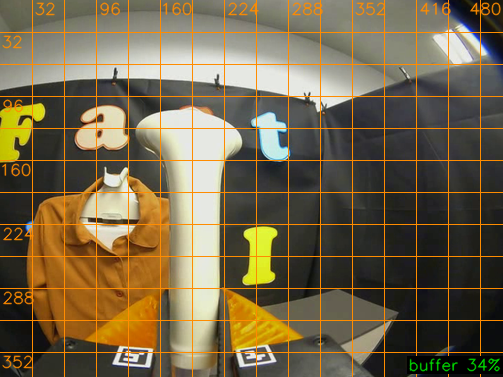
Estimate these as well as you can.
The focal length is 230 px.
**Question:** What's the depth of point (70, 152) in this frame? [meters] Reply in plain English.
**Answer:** Its depth is about 0.702 meters.

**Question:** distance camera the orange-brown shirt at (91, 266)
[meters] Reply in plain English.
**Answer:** About 0.376 meters.

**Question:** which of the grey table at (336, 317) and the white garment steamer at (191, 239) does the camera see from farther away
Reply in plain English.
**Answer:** Probably the grey table.

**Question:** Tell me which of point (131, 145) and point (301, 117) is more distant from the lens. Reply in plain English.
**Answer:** That would be point (301, 117).

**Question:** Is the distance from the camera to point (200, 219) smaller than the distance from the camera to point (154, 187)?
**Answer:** Yes

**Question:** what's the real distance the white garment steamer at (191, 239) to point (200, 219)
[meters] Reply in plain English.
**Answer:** About 0.013 meters apart.

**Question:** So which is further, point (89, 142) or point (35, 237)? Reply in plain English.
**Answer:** Point (89, 142) is farther.

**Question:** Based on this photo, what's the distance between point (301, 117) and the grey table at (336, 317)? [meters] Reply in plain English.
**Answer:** Estimated: 1.087 meters.

